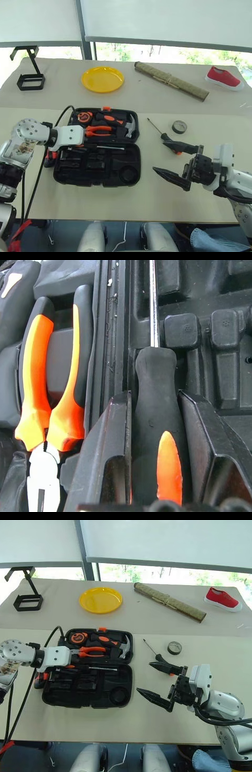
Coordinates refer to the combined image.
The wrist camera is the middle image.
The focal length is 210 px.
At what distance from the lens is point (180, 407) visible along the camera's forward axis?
8.8cm

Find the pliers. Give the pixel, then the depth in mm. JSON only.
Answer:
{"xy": [36, 375], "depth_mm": 135}

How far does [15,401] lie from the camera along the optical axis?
13.6cm

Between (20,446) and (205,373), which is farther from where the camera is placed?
(20,446)

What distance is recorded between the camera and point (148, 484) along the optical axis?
0.069 meters

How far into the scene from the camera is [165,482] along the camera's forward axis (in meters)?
0.068

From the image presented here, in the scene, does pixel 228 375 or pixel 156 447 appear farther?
pixel 228 375

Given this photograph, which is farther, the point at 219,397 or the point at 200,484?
the point at 219,397

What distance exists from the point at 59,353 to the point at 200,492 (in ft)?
0.376

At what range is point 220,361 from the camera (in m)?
0.099

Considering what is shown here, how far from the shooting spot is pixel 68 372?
13.0 cm

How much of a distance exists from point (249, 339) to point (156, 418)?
66 mm

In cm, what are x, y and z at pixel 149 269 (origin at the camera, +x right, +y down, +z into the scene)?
(1.5, -7.3, 12.8)

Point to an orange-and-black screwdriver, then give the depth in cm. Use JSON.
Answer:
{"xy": [153, 432], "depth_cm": 7.5}

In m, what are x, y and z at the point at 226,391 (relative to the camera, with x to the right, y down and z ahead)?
(0.048, 0.003, 0.096)

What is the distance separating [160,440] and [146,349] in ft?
0.133

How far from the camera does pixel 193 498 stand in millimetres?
66

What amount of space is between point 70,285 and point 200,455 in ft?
0.443

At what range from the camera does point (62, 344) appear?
0.139 meters
